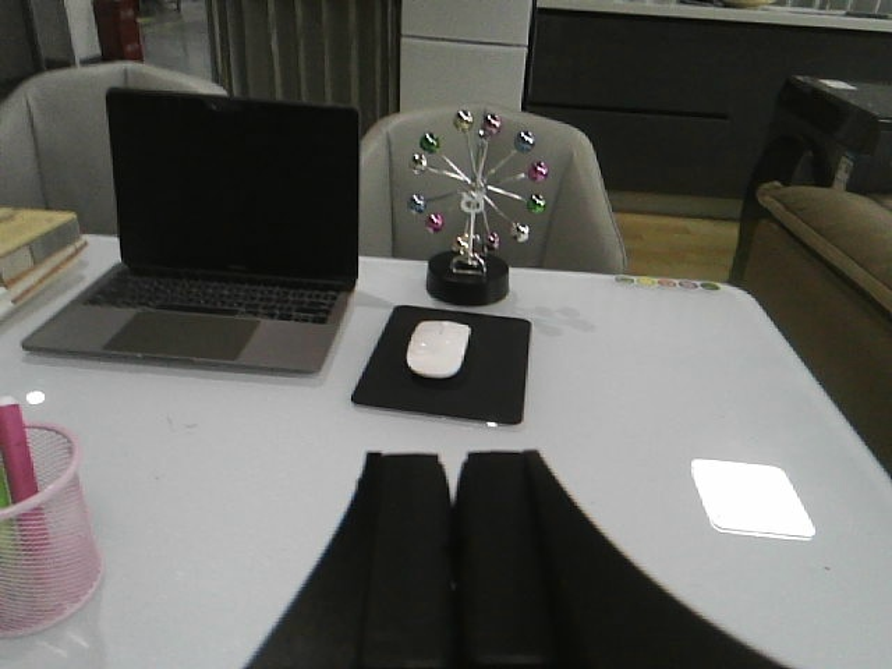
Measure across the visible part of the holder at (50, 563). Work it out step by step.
True size ~ 12.2 cm
Opposite edges: (51, 427), (51, 625)
Apparent size = 625 - 427 = 198 px
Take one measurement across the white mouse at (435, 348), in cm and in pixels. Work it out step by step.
True size ~ 5.7 cm
Opposite edges: (410, 342), (463, 355)
Apparent size = sqrt((463 - 410)**2 + (355 - 342)**2) = 55 px
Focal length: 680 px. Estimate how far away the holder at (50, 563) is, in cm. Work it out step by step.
Depth = focal length * true size / apparent size = 680 * 12.2 / 198 = 41.9 cm
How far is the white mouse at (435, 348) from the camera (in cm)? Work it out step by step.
Depth = focal length * true size / apparent size = 680 * 5.7 / 55 = 70.5 cm
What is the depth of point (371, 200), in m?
1.05
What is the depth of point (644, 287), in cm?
90.9
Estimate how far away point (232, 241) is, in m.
0.86
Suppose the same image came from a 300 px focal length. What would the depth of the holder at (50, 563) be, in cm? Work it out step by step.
Depth = focal length * true size / apparent size = 300 * 12.2 / 198 = 18.5 cm
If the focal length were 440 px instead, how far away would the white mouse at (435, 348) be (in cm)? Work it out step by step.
Depth = focal length * true size / apparent size = 440 * 5.7 / 55 = 45.6 cm
